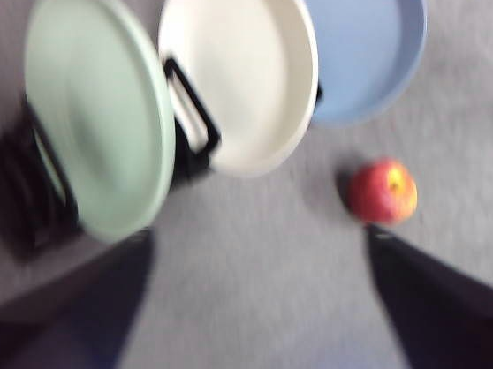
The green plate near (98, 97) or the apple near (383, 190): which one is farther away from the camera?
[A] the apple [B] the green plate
A
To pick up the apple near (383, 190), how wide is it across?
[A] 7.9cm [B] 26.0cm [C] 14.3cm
A
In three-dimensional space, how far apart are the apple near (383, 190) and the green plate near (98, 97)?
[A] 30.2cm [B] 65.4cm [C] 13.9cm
A
